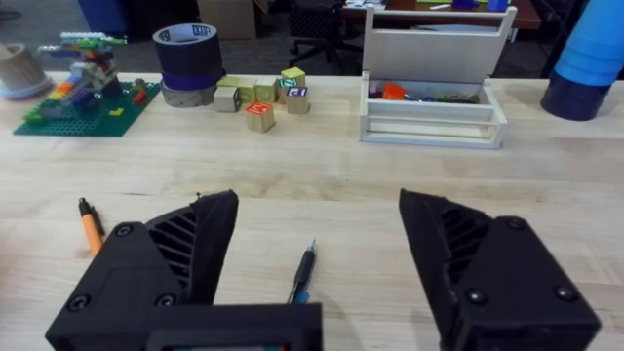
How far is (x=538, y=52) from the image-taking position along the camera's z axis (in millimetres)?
2803

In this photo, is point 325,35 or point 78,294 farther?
point 325,35

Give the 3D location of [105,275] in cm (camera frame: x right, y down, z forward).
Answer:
(-6.9, 3.4, 11.6)

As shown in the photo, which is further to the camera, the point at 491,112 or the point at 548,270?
the point at 491,112

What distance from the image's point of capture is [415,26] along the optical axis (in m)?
0.480

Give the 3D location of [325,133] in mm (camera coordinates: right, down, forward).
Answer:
(12, -52, 500)

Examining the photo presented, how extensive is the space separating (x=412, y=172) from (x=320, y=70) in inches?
91.68

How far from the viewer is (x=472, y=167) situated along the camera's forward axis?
43.9 cm

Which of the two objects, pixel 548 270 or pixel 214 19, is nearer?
pixel 548 270

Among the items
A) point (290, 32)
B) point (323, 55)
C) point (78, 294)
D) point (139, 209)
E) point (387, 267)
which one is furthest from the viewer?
point (290, 32)

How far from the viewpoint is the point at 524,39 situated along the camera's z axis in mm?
3017

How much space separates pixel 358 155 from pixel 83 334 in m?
0.389

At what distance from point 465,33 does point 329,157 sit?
0.240 m

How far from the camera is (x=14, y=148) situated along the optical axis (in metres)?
0.483

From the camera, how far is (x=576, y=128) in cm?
50.1

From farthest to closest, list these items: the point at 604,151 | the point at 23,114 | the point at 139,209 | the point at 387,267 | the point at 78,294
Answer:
1. the point at 23,114
2. the point at 604,151
3. the point at 139,209
4. the point at 387,267
5. the point at 78,294

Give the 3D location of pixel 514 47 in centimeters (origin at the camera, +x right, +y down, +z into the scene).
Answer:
(160.8, -100.3, 289.8)

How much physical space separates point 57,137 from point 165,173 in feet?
0.639

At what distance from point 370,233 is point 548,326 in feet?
0.875

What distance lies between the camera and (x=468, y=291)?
107mm

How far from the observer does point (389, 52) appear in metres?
0.492

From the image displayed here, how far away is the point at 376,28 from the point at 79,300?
1.511 ft

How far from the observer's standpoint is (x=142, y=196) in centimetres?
40.8
